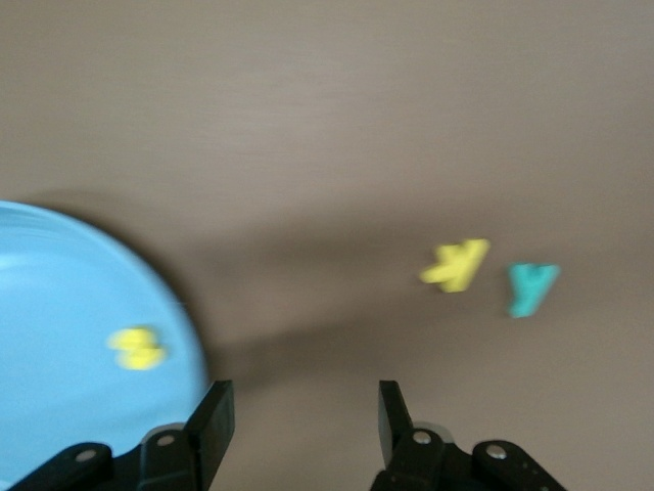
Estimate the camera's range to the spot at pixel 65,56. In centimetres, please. 20.1 cm
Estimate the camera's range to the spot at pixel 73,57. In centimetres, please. 20.1 cm
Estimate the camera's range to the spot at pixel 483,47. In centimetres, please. 21.3 cm
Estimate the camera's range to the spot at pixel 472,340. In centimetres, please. 24.3 cm
